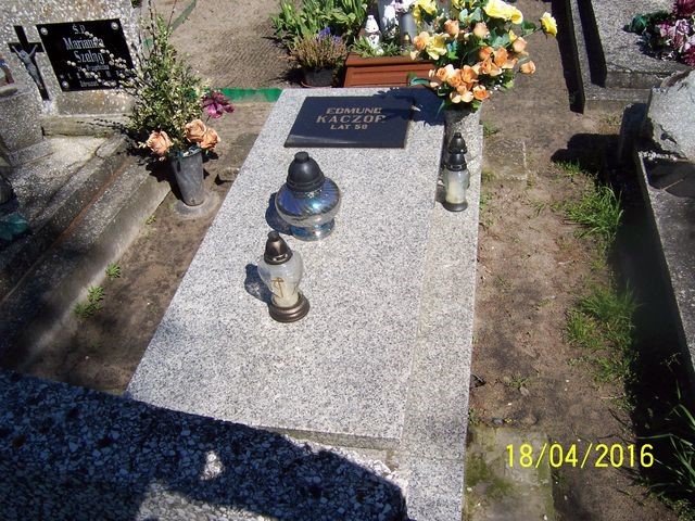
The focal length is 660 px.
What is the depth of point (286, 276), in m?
1.619
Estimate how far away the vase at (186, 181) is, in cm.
239.3
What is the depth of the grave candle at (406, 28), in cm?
335.0
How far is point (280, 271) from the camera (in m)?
1.619
